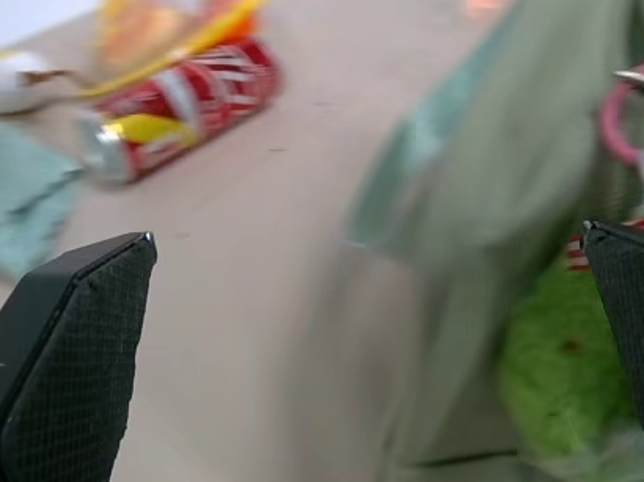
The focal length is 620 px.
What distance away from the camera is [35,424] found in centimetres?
6.3

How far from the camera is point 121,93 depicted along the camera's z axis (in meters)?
0.394

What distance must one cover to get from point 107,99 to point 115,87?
0.287 ft

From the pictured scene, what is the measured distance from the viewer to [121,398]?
0.281 feet

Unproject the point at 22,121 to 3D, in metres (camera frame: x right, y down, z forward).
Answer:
(-0.237, -0.095, 0.482)

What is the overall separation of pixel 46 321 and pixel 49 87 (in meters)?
0.464

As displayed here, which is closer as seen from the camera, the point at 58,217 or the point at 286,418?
the point at 286,418

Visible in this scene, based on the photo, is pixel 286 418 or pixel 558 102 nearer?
pixel 558 102

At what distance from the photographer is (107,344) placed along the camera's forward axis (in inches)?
3.21

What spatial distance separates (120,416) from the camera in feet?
0.277

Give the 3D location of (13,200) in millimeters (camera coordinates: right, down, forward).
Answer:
(-185, -25, 367)

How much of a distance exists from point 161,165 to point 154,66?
0.078 m

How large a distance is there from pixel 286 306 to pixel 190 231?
0.288 feet

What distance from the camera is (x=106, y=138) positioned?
1.234ft

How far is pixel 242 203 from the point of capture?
381mm

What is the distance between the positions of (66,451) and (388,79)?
45.3cm

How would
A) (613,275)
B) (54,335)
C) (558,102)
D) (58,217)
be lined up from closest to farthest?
(54,335), (613,275), (558,102), (58,217)

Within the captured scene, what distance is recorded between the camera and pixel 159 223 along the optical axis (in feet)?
1.217

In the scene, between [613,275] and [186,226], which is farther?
[186,226]

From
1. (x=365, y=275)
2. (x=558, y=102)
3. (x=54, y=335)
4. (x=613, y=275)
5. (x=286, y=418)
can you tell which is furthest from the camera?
(x=365, y=275)

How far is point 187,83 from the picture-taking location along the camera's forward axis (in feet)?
1.334

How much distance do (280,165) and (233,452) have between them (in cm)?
20.6

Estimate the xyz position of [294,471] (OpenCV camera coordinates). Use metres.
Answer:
(-0.011, 0.089, 0.243)
